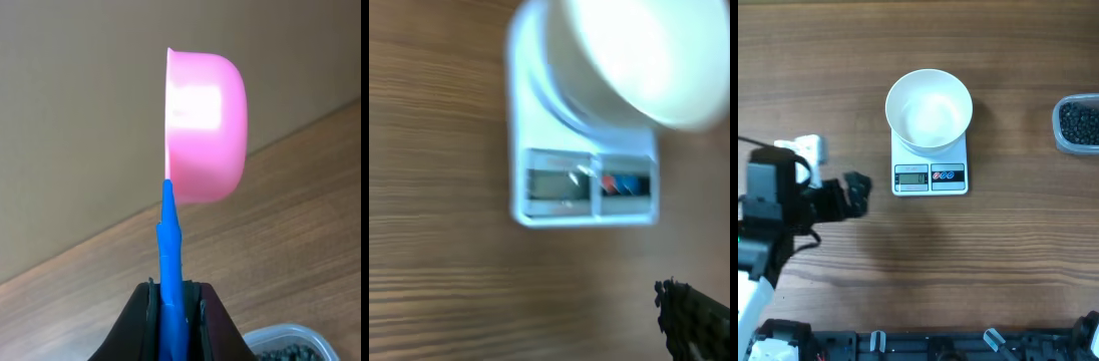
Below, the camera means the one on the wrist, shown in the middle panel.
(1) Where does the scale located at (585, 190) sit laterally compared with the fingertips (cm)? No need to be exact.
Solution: 6 cm to the right.
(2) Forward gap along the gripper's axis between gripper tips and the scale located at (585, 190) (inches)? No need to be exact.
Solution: It's 7 in.
